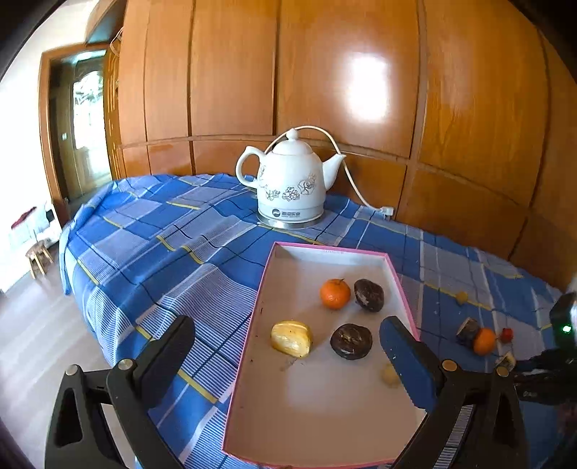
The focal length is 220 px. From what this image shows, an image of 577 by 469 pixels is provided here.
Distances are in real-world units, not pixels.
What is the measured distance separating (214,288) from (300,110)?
19.82 inches

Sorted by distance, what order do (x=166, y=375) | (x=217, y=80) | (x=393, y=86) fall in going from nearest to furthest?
1. (x=166, y=375)
2. (x=393, y=86)
3. (x=217, y=80)

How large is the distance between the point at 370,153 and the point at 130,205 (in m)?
0.739

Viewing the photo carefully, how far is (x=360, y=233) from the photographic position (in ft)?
1.466

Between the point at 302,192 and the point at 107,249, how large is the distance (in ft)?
1.477

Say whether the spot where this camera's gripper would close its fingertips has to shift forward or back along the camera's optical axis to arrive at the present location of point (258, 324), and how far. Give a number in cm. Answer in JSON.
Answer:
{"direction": "forward", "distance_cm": 12.5}

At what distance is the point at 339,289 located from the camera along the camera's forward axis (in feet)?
0.873

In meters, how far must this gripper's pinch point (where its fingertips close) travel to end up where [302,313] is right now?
0.152

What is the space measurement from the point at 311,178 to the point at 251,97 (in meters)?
0.381

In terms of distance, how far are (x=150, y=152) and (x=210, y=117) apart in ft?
1.578

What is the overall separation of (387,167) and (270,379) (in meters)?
0.522

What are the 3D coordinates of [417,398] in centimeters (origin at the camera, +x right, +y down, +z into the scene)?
(5.0, 5.6, 6.0)

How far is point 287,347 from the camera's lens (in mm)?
220

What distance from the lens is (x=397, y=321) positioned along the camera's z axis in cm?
9.6

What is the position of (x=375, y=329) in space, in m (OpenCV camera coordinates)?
(0.113, 0.098, 0.252)

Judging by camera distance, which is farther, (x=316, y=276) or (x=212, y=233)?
(x=212, y=233)

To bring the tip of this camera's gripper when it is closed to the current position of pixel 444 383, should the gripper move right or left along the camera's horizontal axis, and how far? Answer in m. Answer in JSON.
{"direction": "right", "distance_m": 0.055}

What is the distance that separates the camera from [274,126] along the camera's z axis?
57.2cm

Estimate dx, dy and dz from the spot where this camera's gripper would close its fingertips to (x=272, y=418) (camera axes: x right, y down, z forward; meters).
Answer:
(-0.013, 0.120, 0.033)

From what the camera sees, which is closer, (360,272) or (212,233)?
(360,272)

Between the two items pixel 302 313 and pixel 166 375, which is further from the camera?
pixel 302 313

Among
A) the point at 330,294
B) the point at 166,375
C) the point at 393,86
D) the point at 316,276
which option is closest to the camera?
the point at 166,375

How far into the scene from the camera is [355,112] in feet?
1.481

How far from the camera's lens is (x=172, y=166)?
0.856 metres

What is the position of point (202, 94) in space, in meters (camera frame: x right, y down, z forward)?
(-0.301, -0.560, 0.603)

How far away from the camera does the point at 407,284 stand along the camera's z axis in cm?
32.9

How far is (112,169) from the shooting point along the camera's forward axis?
1951mm
